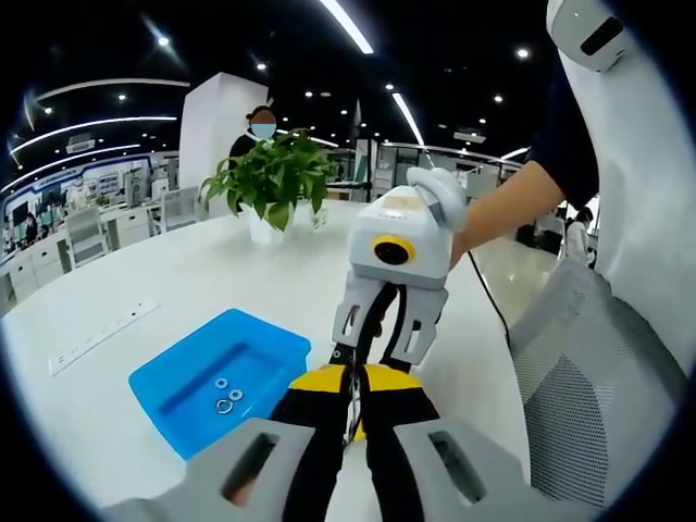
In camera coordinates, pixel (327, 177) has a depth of 0.622 m.
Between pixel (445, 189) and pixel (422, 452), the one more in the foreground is pixel (422, 452).
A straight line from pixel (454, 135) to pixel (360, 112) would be 4.333 m long.
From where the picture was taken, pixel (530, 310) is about 0.277 m away.
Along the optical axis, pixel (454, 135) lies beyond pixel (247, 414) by 4.554 m.
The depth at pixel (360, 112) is 1.654 m.
